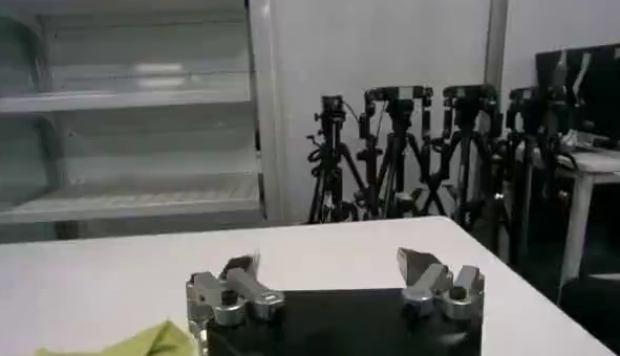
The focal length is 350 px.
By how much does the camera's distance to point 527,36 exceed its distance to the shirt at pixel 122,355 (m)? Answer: Close to 1.28 m.
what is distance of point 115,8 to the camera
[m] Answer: Depth: 1.31 m.
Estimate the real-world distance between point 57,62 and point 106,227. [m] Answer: I'd say 0.72 m.
